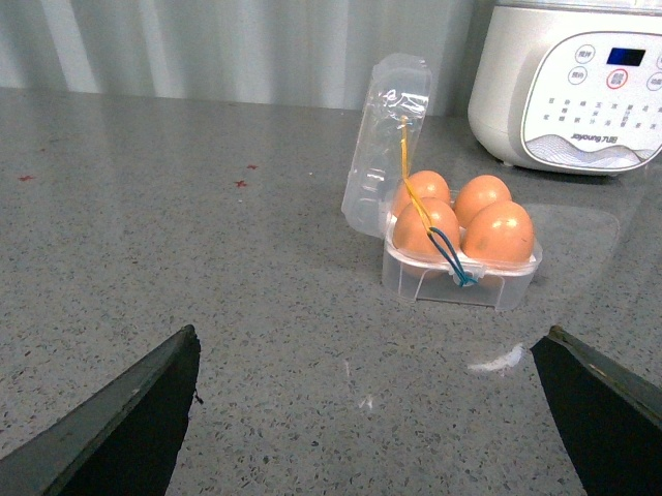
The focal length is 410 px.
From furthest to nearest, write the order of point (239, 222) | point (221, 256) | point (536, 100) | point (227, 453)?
point (536, 100)
point (239, 222)
point (221, 256)
point (227, 453)

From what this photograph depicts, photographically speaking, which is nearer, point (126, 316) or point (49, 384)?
point (49, 384)

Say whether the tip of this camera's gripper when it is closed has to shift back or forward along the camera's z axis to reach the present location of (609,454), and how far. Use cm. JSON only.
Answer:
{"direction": "back", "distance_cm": 2.3}

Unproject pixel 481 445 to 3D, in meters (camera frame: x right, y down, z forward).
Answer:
(0.067, 0.086, 0.184)

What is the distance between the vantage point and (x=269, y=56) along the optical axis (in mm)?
678

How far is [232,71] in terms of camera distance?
69.4cm

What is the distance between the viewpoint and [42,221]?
0.336 meters

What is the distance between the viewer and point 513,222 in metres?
0.248

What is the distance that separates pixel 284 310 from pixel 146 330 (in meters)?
0.081

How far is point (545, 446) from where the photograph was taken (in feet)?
0.605

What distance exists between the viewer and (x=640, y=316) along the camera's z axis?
0.268m

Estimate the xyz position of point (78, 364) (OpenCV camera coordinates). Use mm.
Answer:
(-131, 57, 213)

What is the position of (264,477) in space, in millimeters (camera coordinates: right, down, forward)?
(-27, 91, 167)

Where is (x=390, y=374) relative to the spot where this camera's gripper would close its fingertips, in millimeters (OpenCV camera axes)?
(22, 42, 115)

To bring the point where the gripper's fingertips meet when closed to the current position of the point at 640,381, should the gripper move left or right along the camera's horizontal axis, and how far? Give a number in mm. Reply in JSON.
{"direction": "right", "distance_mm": 50}

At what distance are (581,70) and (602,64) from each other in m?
0.018

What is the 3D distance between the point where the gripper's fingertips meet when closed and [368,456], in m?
0.101

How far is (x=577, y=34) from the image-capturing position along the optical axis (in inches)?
15.08

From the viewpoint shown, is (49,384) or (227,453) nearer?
(227,453)

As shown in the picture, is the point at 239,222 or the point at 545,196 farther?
the point at 545,196

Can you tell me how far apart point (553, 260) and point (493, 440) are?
0.188 metres

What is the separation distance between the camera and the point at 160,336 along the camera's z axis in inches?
9.15

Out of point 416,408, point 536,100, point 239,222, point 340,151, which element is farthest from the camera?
point 340,151

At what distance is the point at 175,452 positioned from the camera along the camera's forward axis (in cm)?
8.8

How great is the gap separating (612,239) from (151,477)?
1.322 ft

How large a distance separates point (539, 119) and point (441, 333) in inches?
11.89

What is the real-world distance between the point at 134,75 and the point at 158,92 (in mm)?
45
